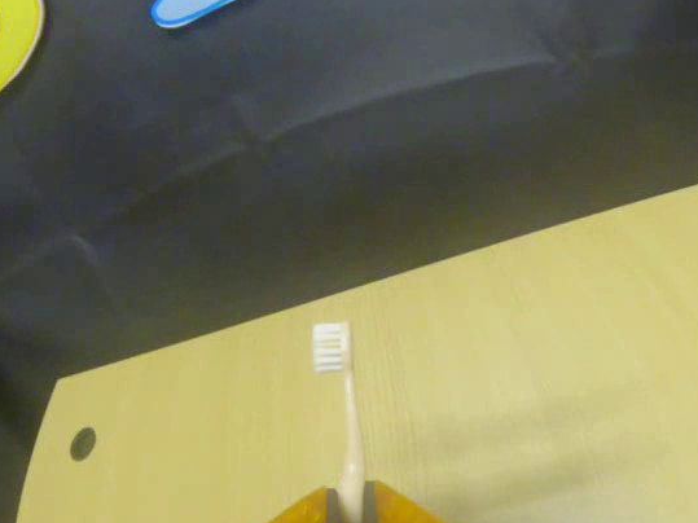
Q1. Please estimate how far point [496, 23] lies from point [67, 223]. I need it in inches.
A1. 23.0 inches

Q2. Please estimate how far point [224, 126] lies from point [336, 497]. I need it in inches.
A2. 16.0 inches

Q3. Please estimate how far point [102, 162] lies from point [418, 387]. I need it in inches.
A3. 17.9 inches

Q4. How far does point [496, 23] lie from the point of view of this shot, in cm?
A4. 32.8 centimeters

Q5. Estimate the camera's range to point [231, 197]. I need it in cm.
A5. 46.1 centimeters

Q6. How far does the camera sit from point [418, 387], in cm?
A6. 34.2 centimeters

